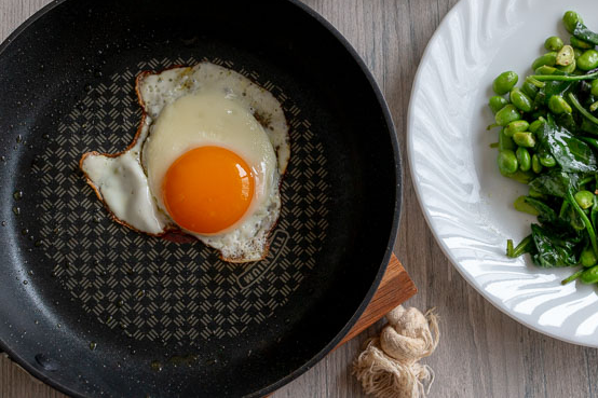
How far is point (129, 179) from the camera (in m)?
0.425
